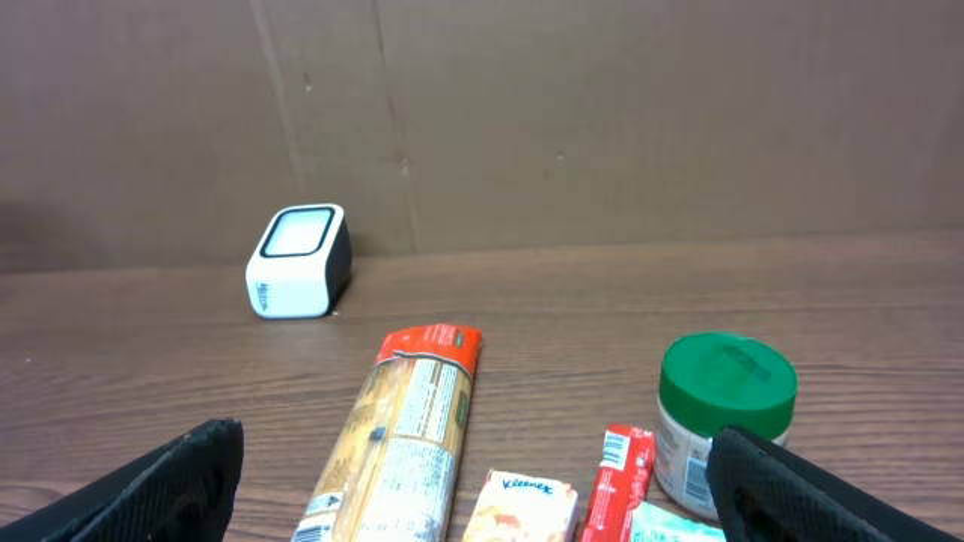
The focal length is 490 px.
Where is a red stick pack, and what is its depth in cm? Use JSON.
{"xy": [621, 490], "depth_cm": 28.3}
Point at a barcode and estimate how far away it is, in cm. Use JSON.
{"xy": [695, 490], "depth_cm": 26.1}
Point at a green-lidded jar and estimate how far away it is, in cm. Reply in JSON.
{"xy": [728, 377], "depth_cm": 25.2}
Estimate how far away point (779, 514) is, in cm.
7.4
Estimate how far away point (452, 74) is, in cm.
55.6
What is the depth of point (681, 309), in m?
0.464
